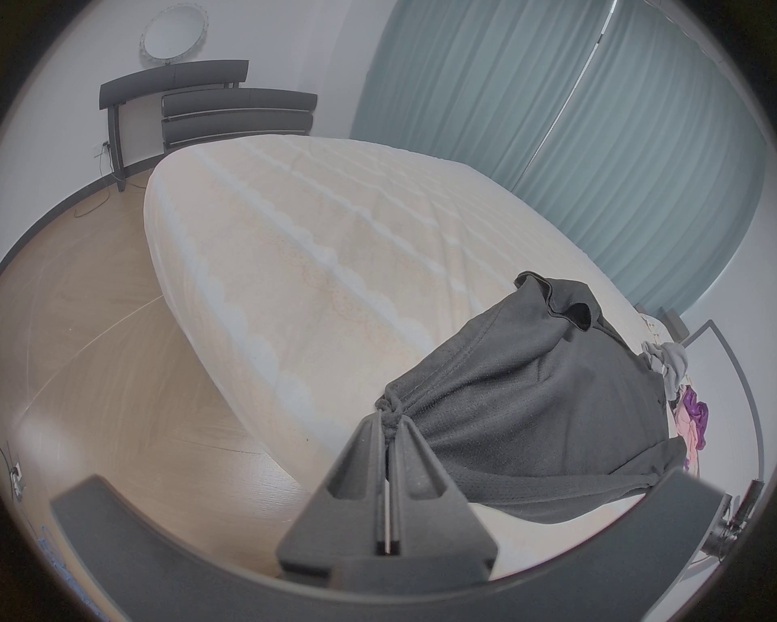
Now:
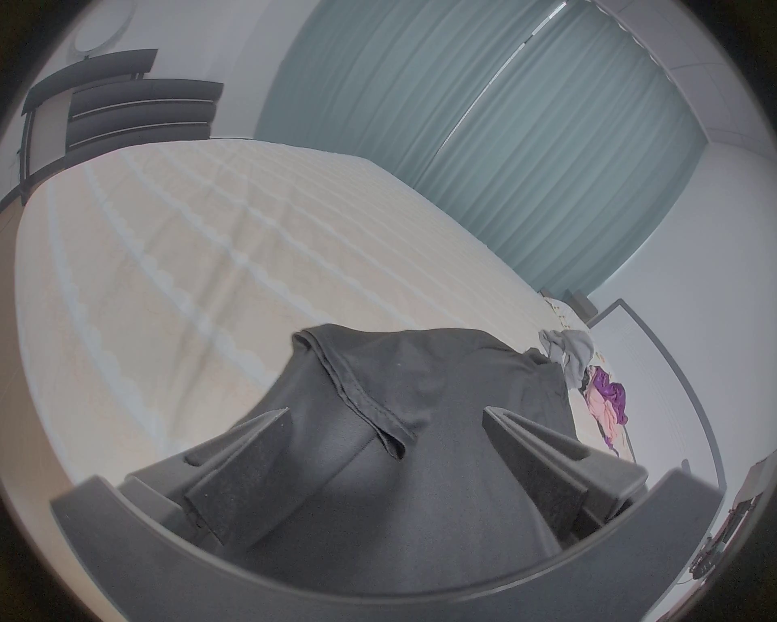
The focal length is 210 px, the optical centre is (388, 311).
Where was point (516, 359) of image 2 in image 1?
[632, 359]
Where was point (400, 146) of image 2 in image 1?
[496, 153]
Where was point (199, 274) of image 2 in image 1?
[432, 245]
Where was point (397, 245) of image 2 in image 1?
[534, 246]
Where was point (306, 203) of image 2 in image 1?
[463, 203]
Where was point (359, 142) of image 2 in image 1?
[455, 149]
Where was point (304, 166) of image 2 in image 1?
[436, 170]
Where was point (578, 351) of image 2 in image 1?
[675, 364]
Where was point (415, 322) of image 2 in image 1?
hidden
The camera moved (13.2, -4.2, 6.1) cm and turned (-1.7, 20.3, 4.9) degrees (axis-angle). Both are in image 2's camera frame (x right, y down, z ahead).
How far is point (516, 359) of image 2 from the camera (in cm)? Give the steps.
In image 1: (632, 359)
Lens distortion: too large to triangulate
Depth by eye ≈ 35.7 cm
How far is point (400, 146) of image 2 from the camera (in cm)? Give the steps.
In image 1: (496, 153)
Lens distortion: too large to triangulate
Depth by eye ≈ 125.0 cm
